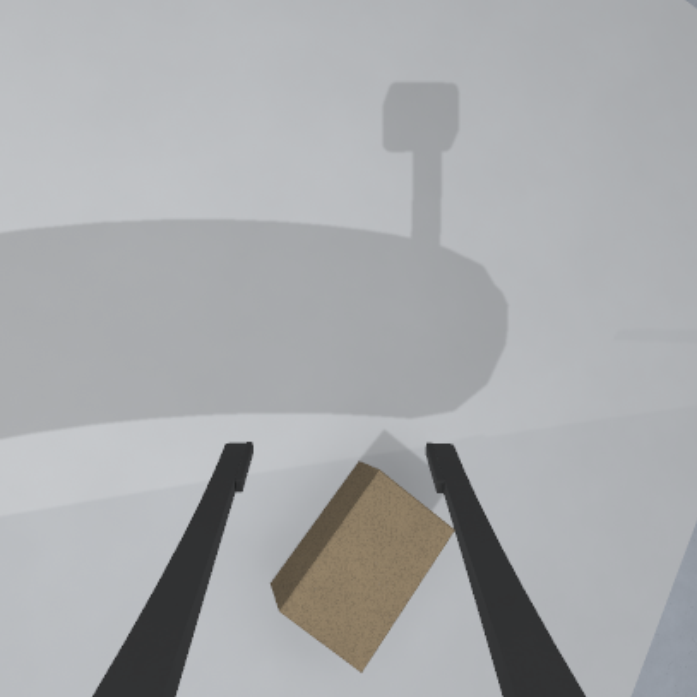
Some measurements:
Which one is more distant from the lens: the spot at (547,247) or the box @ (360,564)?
the spot at (547,247)
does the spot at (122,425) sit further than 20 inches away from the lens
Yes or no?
no
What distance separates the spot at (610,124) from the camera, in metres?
Roughly 0.365 metres.
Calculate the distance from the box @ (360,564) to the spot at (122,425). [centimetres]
I'd say 13.6 centimetres.
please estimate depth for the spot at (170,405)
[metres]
Its depth is about 0.281 metres.
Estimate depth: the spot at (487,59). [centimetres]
Depth: 34.6 centimetres.
